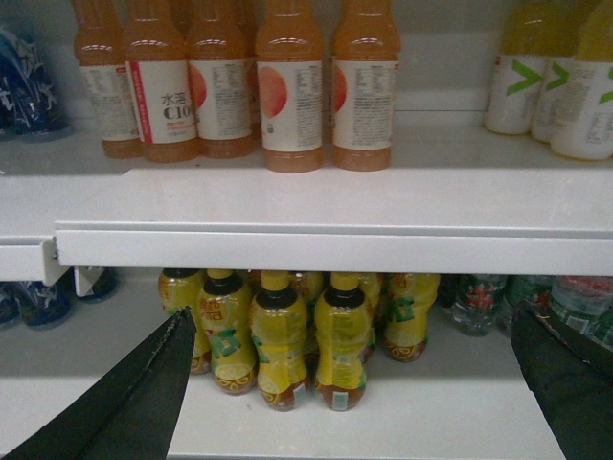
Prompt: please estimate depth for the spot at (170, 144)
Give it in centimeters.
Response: 42 centimeters

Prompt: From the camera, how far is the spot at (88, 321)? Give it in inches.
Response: 26 inches

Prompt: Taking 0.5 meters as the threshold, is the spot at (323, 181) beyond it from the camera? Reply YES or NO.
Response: NO

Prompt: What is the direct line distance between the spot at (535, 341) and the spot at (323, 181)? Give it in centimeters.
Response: 30 centimeters

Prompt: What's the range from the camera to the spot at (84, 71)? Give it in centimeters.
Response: 42 centimeters

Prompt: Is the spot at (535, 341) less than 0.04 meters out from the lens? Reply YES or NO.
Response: NO

